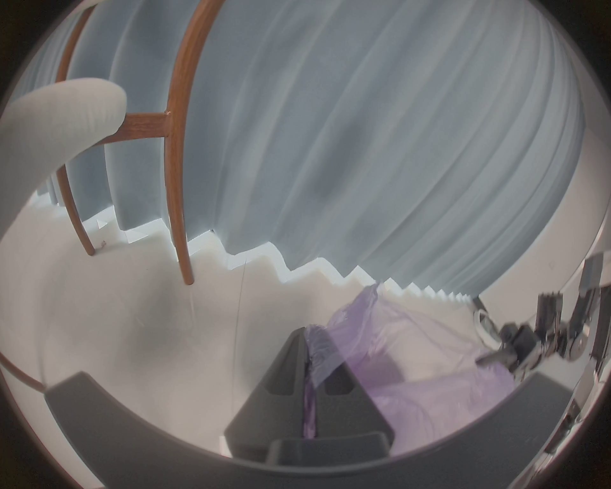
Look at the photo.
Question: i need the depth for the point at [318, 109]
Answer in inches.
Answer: 11.4 inches

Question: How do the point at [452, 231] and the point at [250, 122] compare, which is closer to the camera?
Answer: the point at [250, 122]

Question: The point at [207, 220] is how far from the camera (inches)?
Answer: 18.0 inches

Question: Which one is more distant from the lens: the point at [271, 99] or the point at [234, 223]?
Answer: the point at [234, 223]

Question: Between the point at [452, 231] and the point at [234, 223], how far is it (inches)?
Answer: 32.4 inches

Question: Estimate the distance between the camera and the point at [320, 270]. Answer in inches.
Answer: 26.0 inches

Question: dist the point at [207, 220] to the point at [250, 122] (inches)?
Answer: 12.4 inches

